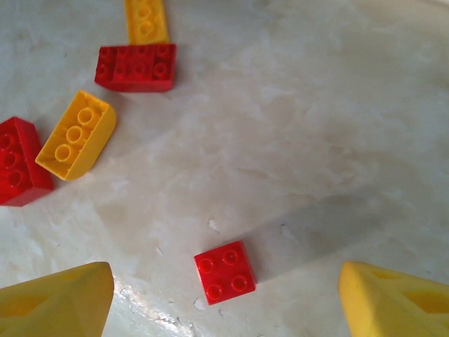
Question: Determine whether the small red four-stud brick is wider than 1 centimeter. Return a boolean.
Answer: true

